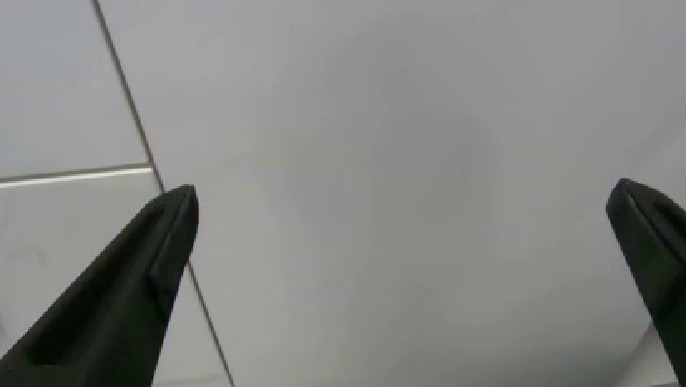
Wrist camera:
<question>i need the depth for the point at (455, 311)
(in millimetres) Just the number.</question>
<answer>424</answer>
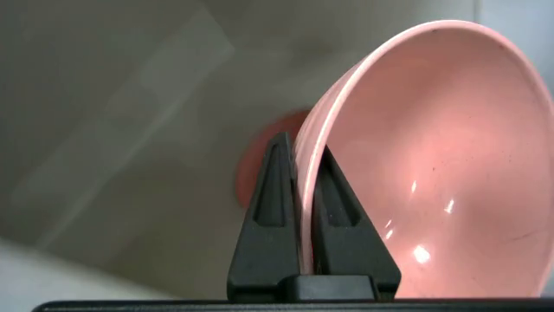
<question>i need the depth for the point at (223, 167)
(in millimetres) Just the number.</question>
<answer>444</answer>
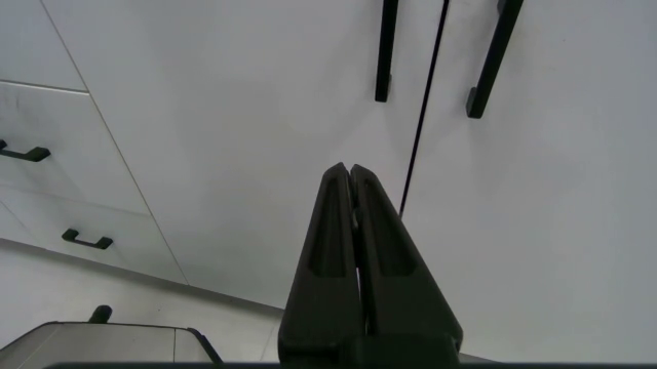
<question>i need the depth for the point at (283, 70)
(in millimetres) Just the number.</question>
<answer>323</answer>
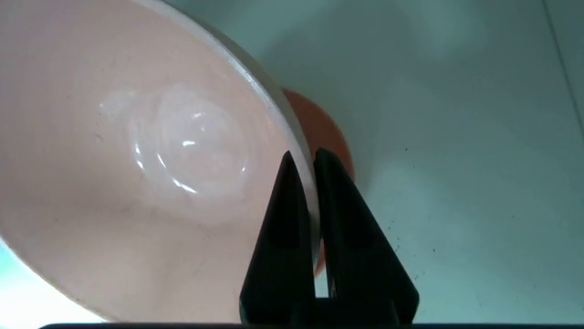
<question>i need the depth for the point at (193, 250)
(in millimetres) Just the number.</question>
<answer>165</answer>
